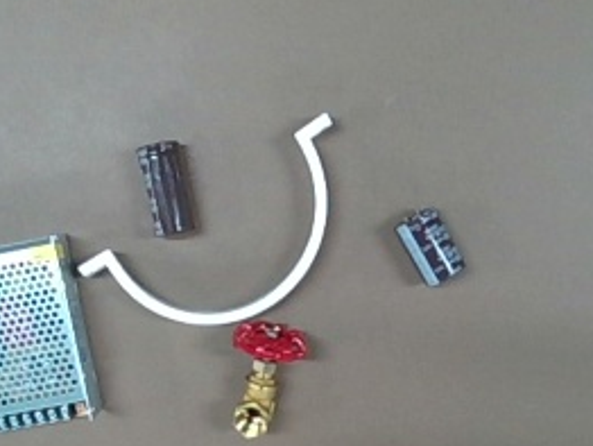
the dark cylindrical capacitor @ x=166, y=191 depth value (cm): 59.2
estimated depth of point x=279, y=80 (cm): 61.5
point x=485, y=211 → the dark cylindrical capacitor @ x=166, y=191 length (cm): 21.9
